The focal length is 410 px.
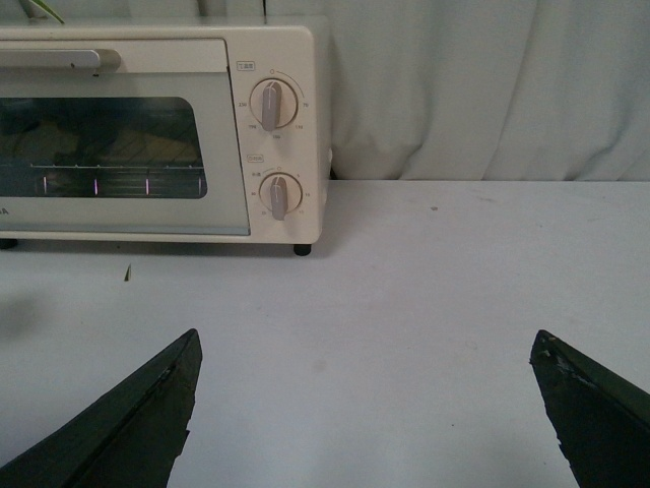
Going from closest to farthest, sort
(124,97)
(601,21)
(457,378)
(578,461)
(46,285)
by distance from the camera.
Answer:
(578,461), (457,378), (124,97), (46,285), (601,21)

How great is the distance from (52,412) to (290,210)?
0.218 meters

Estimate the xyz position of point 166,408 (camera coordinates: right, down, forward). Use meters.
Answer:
(-0.032, 0.032, 0.081)

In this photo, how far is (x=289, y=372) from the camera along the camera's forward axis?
0.281m

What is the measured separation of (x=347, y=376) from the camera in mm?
278

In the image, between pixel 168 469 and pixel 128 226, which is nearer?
pixel 168 469

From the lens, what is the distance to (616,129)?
507 millimetres

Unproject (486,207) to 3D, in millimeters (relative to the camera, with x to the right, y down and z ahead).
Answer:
(196, -50, 490)

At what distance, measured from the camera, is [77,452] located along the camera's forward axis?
2.41 inches

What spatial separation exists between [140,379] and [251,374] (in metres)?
0.210

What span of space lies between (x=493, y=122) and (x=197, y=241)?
383 millimetres

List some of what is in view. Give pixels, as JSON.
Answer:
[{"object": "oven", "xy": [151, 132]}]

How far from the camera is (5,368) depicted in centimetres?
28.1

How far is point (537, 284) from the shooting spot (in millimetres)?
368

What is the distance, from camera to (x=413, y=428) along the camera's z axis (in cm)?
24.4

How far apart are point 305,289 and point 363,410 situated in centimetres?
12.9

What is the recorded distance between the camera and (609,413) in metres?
0.075
